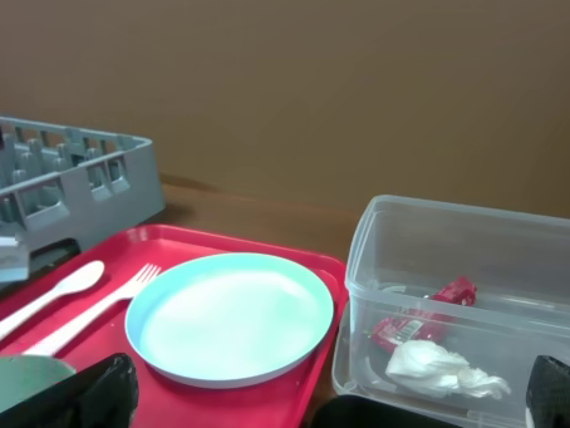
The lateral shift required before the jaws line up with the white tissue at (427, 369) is 68 millimeters right.
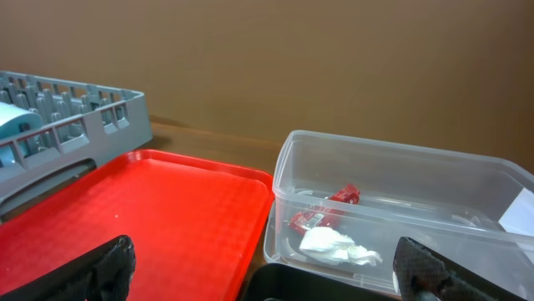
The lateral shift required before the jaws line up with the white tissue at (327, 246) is 68 millimeters right.
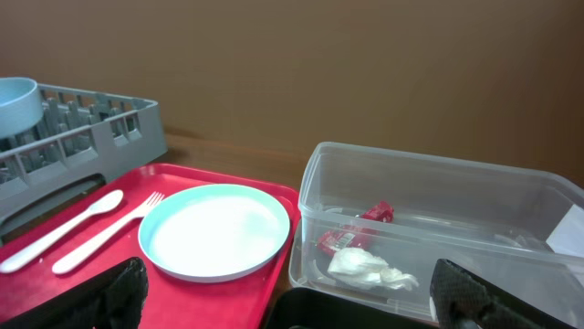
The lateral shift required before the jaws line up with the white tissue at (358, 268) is 68 millimeters right.
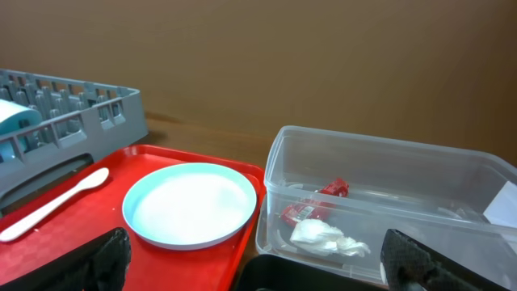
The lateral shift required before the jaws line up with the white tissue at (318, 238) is 70 millimeters right.
